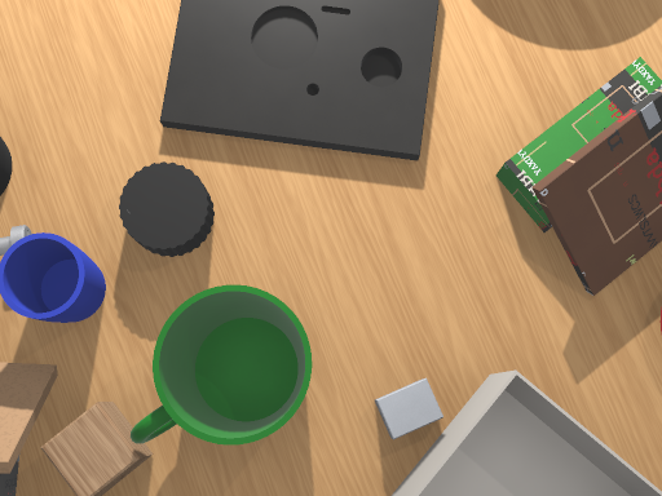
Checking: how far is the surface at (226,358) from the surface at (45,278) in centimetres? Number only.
13.2
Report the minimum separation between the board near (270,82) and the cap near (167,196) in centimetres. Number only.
3.1
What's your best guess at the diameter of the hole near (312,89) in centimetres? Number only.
0.9
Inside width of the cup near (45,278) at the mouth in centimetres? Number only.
4.5
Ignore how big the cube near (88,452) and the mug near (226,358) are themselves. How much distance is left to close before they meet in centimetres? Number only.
0.6
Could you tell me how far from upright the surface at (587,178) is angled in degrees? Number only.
55
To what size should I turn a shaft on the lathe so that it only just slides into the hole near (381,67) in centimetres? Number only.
2.8
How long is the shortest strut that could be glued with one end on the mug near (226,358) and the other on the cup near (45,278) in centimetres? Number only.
5.9
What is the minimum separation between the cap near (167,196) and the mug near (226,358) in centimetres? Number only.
4.7
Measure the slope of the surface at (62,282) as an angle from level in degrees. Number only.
0
